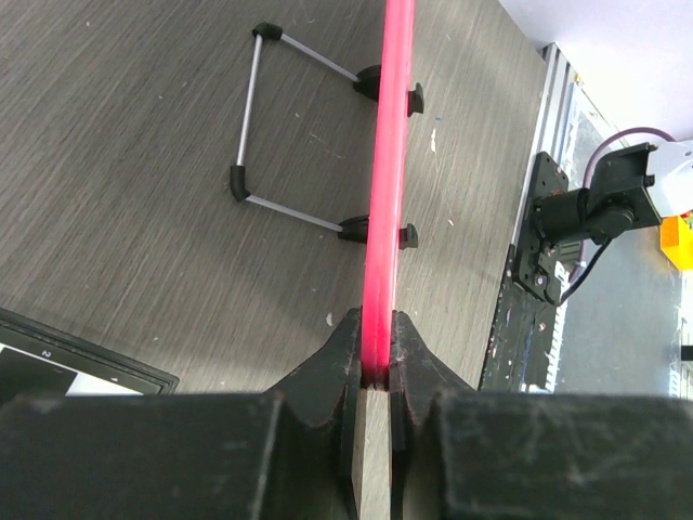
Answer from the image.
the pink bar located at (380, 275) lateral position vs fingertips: 0.2 centimetres right
